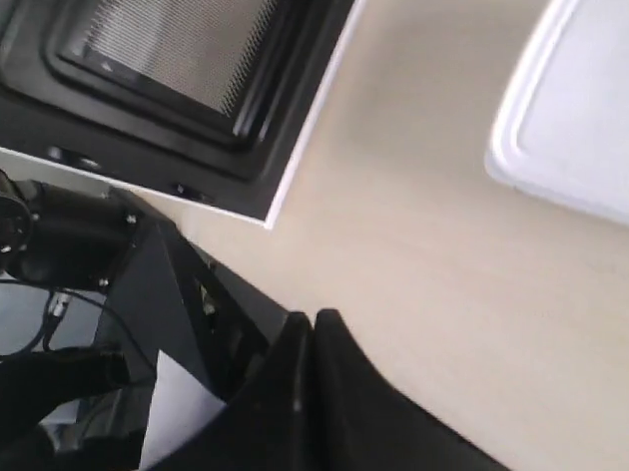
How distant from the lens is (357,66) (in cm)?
39.6

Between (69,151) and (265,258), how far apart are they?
182 mm

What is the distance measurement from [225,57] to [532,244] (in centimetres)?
23.7

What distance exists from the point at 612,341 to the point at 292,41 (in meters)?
0.287

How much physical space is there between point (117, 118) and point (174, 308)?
211 mm

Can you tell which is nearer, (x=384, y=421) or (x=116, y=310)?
(x=384, y=421)

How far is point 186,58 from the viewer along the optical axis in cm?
32.4

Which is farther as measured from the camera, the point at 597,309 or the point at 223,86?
the point at 223,86

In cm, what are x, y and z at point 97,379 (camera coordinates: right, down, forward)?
(-23.6, 15.7, 54.8)

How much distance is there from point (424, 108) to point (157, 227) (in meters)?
0.285

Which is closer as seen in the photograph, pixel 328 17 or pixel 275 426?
pixel 275 426

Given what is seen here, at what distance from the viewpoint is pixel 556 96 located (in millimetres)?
238

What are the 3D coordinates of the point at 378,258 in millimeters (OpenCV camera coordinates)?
(45, 16, 344)

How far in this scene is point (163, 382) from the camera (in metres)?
0.353

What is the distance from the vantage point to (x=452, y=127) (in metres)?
0.328

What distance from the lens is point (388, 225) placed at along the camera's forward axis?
13.54 inches

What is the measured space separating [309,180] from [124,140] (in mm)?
152

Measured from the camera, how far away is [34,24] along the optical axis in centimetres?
25.7

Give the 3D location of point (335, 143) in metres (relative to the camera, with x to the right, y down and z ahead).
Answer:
(0.017, -0.074, 0.392)

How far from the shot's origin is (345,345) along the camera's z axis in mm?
97

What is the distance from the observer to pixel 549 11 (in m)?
0.241

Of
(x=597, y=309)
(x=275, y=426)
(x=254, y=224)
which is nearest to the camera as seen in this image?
(x=275, y=426)

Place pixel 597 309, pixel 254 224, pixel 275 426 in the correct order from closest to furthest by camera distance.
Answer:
pixel 275 426 < pixel 597 309 < pixel 254 224
